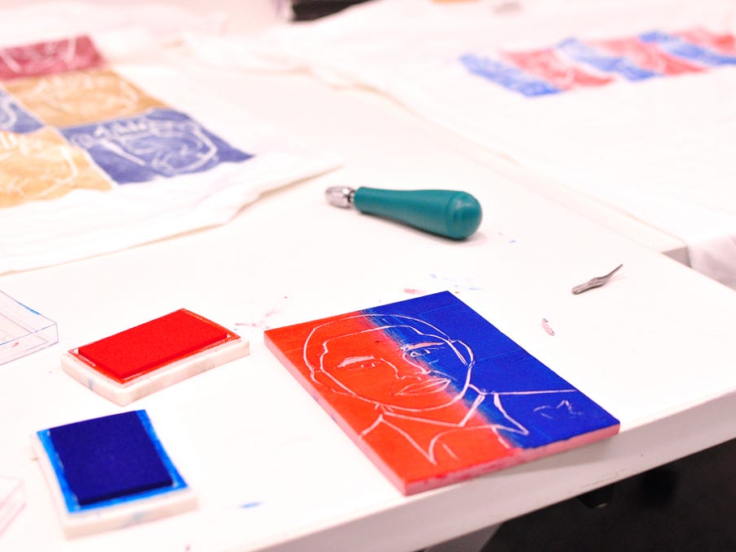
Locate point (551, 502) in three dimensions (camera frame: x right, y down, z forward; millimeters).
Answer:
(103, 126, 471)

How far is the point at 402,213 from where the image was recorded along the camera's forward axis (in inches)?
29.5

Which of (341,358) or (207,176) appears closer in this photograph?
(341,358)

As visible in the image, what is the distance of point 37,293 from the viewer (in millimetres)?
668

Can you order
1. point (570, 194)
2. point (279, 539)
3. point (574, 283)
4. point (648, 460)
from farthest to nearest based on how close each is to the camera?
point (570, 194)
point (574, 283)
point (648, 460)
point (279, 539)

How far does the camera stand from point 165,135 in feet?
3.21

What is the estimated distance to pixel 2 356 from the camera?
572mm

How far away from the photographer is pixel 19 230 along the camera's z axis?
2.51 ft

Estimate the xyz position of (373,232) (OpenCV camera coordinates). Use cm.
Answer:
(1, -4, 76)

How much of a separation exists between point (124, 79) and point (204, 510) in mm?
888

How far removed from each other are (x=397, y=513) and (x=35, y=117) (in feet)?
2.64

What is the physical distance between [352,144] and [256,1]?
3.00 feet

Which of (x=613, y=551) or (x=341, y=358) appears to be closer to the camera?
(x=341, y=358)

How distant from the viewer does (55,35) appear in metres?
1.31

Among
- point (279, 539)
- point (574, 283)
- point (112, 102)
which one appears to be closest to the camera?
point (279, 539)

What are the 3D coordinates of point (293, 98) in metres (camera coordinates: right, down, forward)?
(-0.10, -0.24, 1.16)

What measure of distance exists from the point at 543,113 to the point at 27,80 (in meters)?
0.70

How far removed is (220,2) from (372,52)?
1.89ft

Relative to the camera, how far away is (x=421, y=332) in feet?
1.89

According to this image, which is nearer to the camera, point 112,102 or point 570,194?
point 570,194

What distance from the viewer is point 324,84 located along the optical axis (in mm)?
1225

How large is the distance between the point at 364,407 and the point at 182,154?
530mm

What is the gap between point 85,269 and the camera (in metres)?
0.71
